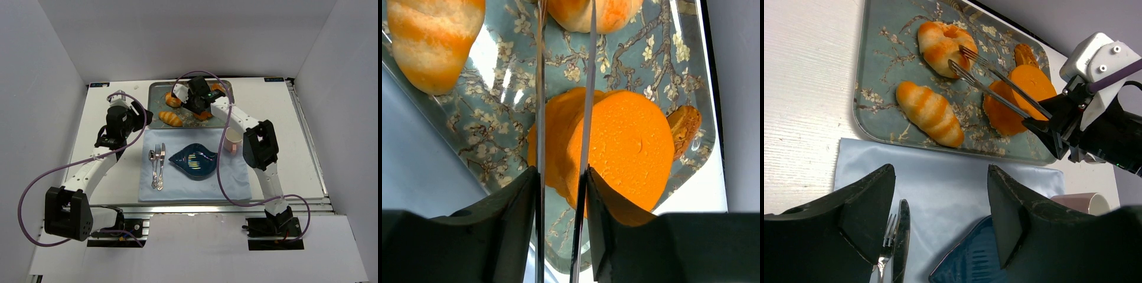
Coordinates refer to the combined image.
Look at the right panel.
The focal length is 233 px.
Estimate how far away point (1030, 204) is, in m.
0.082
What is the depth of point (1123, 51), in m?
0.189
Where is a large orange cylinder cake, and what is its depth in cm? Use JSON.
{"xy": [1018, 100], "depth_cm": 37.3}
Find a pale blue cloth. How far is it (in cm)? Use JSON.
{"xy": [941, 171], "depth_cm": 36.4}
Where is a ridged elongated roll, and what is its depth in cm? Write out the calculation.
Pixel: (929, 113)
Edges: (898, 85), (963, 139)
Size in the image = √((963 - 898)² + (139 - 85)²) = 85 px
Physical size ≈ 12.8 cm
Depth = focal length · physical size / size in the image = 233 · 12.8 / 85 = 35.1 cm
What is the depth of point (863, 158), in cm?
30.0
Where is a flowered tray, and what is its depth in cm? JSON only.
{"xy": [861, 88], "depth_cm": 32.5}
